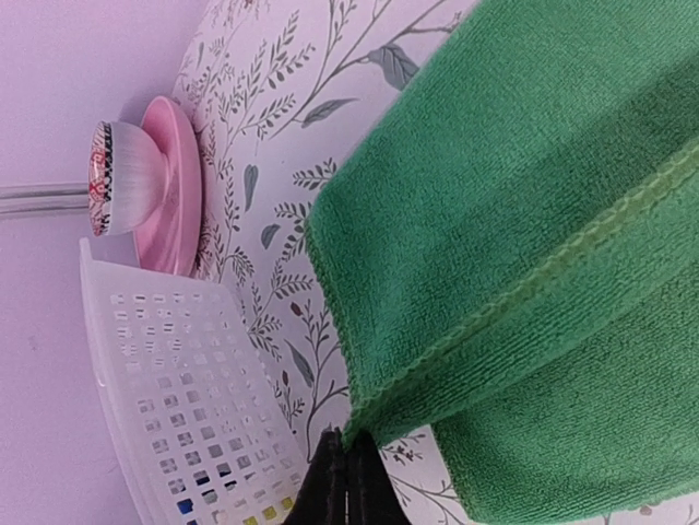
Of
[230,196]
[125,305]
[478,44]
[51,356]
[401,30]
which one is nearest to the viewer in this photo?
[478,44]

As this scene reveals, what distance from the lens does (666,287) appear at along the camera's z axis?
0.08 meters

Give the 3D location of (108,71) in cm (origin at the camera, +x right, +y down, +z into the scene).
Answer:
(-25.3, -19.8, 30.8)

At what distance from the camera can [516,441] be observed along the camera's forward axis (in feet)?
0.37

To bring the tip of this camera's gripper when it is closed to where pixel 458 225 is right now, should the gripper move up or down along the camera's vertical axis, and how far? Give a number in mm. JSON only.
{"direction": "up", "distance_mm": 63}

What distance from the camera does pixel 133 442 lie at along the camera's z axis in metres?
0.14

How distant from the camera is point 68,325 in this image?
35.4 centimetres

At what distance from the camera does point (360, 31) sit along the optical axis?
152 millimetres

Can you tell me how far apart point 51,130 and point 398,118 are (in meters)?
0.42

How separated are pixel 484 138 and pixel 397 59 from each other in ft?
0.18

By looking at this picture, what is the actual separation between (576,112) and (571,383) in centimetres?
8.6

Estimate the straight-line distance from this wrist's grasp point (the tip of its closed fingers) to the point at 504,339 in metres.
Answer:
0.06

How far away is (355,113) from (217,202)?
0.501 feet

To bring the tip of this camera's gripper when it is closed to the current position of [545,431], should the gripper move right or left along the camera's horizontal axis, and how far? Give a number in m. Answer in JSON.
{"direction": "right", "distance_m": 0.068}

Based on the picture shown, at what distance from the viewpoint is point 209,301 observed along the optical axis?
23.5cm

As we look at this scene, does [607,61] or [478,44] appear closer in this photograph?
[607,61]

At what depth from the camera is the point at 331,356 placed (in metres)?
0.19

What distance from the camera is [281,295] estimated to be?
8.54 inches

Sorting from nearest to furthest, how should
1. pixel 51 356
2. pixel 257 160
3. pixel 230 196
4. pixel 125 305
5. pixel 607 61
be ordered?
pixel 607 61
pixel 125 305
pixel 257 160
pixel 230 196
pixel 51 356

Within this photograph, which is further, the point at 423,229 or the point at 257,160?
the point at 257,160

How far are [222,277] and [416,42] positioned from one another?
0.22 metres

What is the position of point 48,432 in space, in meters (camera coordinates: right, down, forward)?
(-0.317, 0.187, 0.279)

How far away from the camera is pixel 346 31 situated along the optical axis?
0.16 metres

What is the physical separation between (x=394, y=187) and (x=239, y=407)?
0.493 feet

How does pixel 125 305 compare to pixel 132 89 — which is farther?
pixel 132 89

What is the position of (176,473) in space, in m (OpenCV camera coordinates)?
(-0.079, 0.101, 0.142)

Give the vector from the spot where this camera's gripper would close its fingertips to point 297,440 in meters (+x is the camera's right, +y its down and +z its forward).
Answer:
(-0.032, 0.068, 0.129)
